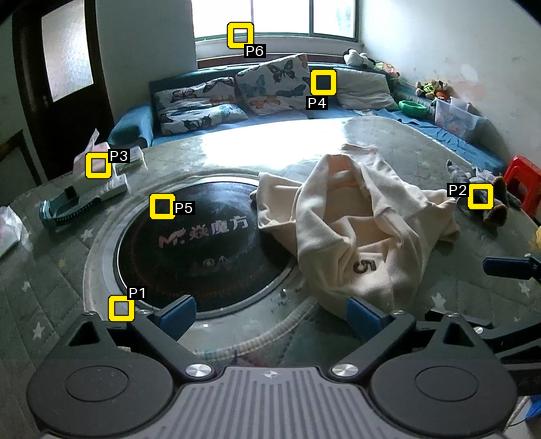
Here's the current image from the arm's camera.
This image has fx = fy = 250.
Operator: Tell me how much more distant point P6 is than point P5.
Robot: Approx. 66.8 in
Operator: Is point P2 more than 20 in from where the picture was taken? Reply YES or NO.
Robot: NO
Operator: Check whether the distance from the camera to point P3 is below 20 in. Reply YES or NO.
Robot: YES
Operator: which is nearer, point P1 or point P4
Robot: Point P1
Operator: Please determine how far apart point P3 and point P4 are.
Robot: Approx. 83.5 in
